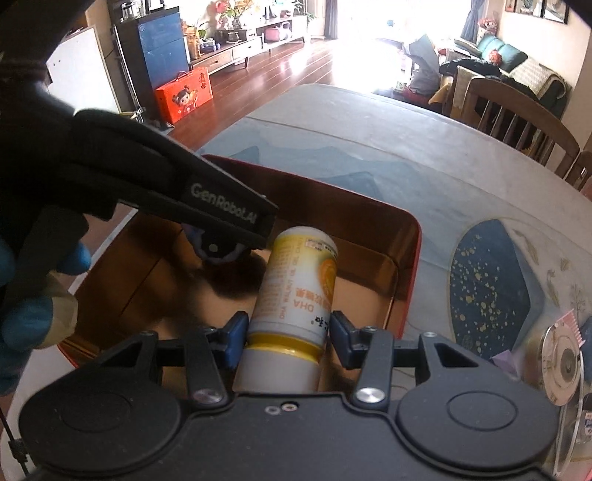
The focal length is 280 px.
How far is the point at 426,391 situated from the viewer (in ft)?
0.181

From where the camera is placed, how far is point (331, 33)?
10.910ft

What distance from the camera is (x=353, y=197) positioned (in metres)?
0.181

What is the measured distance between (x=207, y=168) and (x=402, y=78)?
2.772m

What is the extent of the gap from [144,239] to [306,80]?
2677mm

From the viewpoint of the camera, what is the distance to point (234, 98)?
6.669 feet

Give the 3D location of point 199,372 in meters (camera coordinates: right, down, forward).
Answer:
(-0.025, 0.032, 0.067)

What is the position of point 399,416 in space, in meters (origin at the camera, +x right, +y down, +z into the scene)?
(0.024, 0.035, 0.049)

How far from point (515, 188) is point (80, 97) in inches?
76.58

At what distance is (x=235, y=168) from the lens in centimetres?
20.4

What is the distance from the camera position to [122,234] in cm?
16.3

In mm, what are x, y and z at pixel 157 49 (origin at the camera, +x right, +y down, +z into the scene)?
(-934, -1428, 1370)

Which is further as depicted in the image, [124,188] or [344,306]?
[344,306]

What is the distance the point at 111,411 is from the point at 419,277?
0.224 meters

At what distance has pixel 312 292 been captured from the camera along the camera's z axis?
0.129 metres

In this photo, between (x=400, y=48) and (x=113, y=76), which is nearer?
(x=113, y=76)

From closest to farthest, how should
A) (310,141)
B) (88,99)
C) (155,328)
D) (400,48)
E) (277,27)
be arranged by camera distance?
(155,328) → (310,141) → (88,99) → (400,48) → (277,27)

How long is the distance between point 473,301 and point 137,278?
0.278 m

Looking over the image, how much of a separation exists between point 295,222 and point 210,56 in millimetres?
2483

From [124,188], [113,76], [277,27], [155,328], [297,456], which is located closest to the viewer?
[297,456]

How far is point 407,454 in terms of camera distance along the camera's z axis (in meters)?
0.038

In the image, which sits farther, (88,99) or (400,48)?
(400,48)

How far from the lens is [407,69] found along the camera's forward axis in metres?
2.082
